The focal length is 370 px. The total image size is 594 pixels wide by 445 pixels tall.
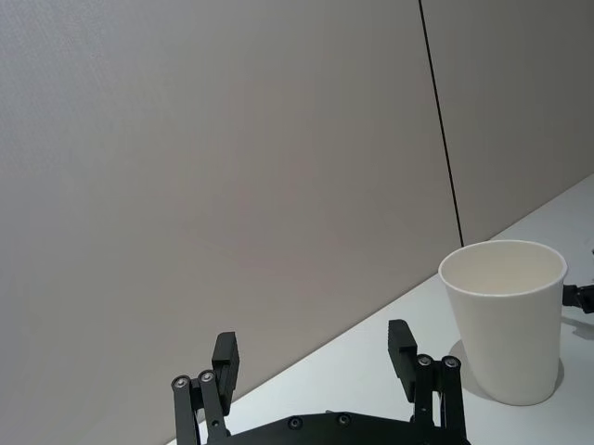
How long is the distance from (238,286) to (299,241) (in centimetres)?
7.9

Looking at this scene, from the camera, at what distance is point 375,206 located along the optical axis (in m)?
0.436

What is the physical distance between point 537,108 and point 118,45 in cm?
58.0

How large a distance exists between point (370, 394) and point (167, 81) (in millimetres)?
336

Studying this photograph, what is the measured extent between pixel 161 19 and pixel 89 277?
0.223 meters

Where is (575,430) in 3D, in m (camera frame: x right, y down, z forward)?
(0.197, 0.151, 0.258)

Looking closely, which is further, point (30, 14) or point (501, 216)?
point (501, 216)

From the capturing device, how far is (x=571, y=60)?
58.2cm

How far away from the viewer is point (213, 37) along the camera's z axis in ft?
1.066

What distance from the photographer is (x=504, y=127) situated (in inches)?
20.81

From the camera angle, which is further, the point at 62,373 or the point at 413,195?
the point at 413,195

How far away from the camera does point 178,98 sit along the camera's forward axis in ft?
1.042

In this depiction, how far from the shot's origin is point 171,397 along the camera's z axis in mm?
345

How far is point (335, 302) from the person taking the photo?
425 millimetres

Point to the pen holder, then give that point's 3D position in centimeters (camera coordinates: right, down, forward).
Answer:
(506,315), at (13.8, 6.5, 24.1)

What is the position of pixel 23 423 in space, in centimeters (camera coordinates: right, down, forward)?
(-21.9, 16.4, 28.9)

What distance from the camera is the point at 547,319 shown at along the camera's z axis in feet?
0.810

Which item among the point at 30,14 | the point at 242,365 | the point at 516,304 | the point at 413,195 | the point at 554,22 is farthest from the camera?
the point at 554,22
